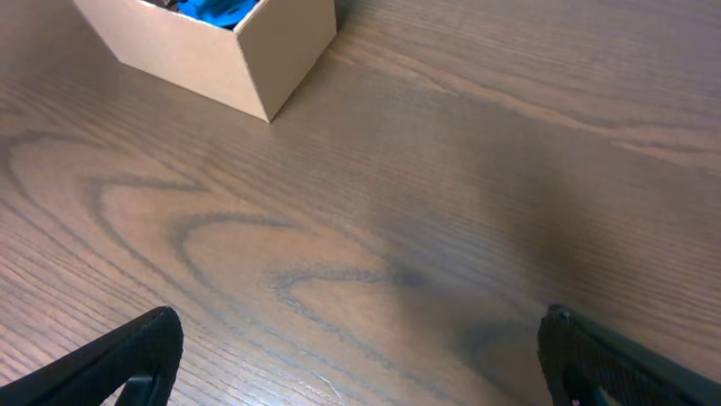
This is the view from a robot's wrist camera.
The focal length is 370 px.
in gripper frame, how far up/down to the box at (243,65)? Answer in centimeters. up: 5.0
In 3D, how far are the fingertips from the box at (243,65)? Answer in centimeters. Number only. 24.3
